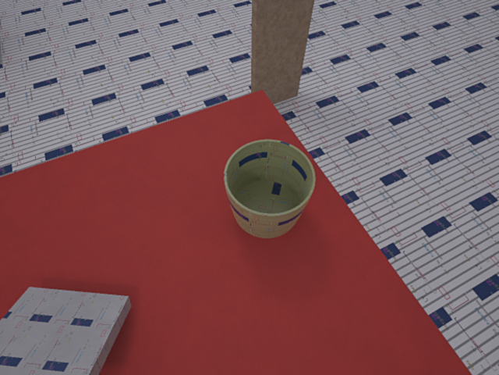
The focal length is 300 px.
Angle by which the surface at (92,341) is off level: 27 degrees
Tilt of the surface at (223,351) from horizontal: 0 degrees
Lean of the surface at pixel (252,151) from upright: 3 degrees
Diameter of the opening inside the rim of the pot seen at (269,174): 13.3 centimeters
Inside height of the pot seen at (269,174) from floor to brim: 10.6 centimeters
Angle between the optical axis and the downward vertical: 31 degrees
